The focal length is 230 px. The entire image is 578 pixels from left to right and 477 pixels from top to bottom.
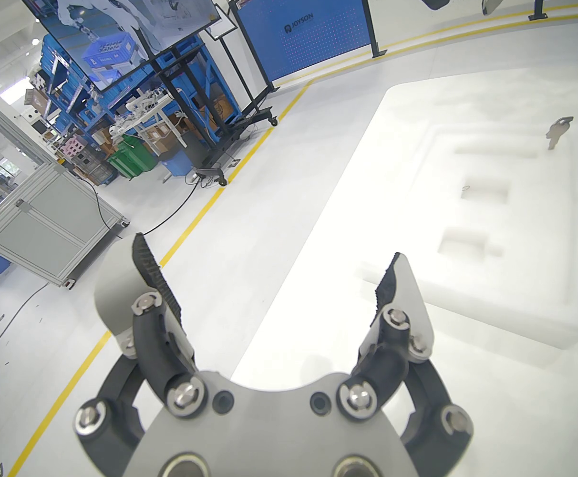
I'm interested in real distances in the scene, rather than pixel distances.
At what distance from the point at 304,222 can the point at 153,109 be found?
6.368 ft

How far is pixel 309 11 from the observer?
2438mm

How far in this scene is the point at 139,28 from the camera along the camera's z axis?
4.845 feet

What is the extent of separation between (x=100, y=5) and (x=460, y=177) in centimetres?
226.5

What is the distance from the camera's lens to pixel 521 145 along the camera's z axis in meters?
0.306

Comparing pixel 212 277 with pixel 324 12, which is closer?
pixel 212 277

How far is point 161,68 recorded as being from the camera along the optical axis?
178.2 cm

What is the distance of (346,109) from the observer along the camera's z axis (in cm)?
199.4

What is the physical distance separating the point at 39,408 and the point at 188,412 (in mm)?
2129

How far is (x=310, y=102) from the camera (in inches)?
96.52

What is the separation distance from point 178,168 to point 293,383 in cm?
288.2

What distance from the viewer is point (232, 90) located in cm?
284.1

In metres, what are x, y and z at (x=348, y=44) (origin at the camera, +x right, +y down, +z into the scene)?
(0.683, -2.214, 2.576)

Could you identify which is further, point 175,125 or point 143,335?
point 175,125

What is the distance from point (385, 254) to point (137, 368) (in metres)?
0.269

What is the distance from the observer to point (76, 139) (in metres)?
3.912

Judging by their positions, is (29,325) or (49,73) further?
(49,73)

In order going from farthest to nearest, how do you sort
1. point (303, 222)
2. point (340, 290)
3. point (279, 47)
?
point (279, 47) > point (303, 222) > point (340, 290)

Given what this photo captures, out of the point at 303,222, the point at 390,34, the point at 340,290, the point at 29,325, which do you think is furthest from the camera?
the point at 390,34

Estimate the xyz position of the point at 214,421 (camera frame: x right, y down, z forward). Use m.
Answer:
(-0.018, 0.045, 0.052)

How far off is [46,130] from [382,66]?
6.216 meters

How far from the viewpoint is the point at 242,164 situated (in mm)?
2171

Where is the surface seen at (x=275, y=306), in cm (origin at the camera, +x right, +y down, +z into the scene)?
(-1.9, 9.7, 32.5)
